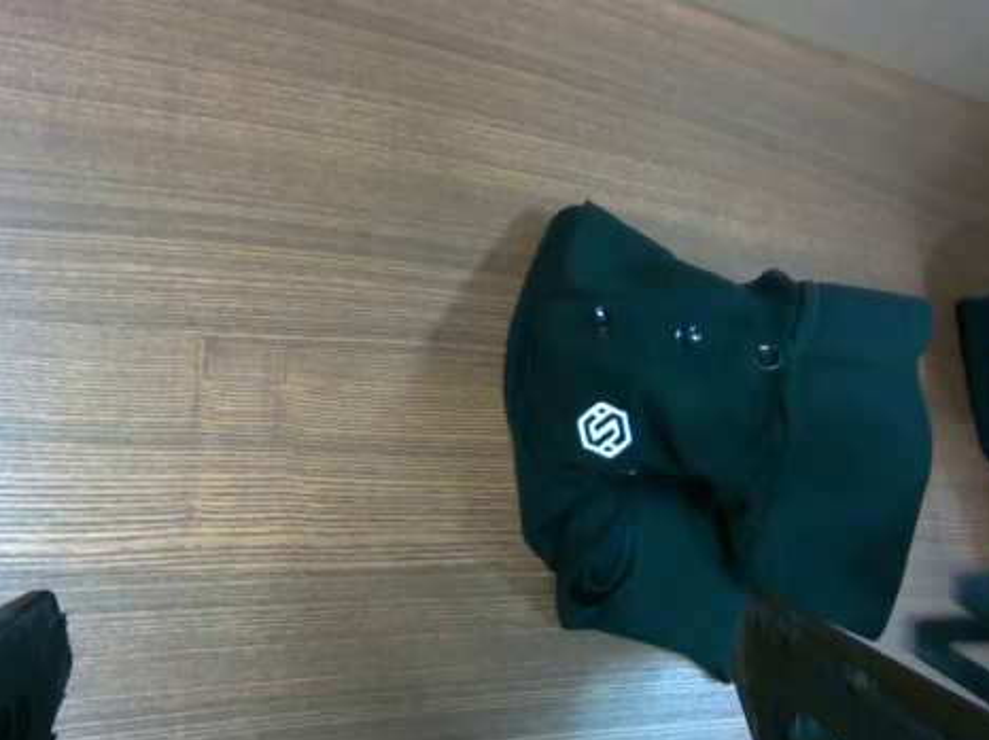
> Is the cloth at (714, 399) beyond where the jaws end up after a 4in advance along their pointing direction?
yes
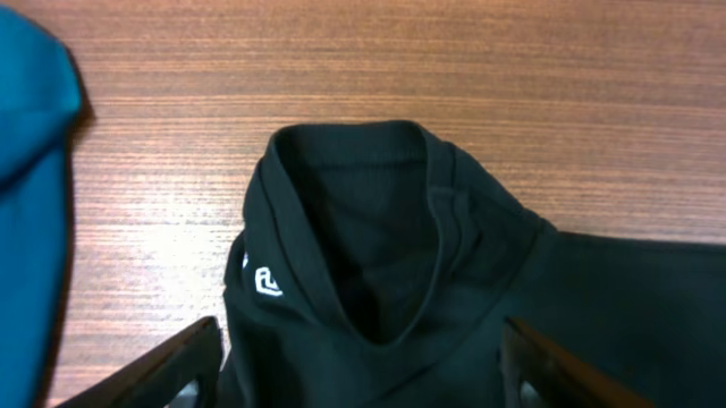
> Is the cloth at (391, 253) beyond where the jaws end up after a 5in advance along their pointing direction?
no
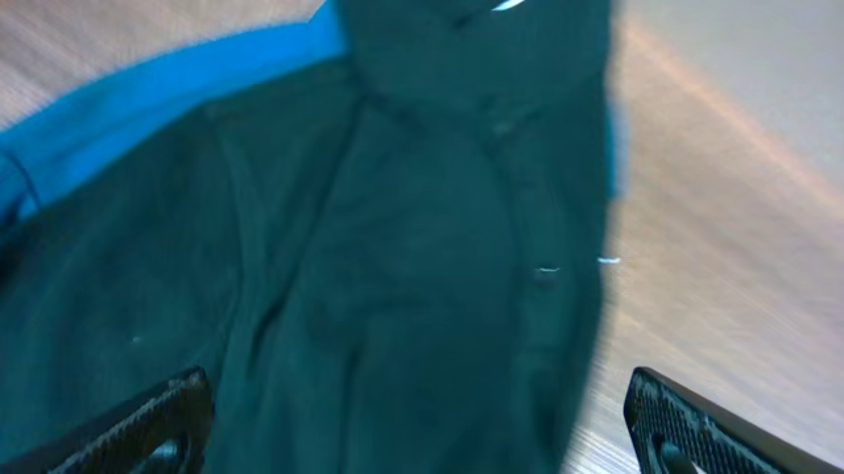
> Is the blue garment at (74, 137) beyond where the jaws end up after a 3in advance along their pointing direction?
yes
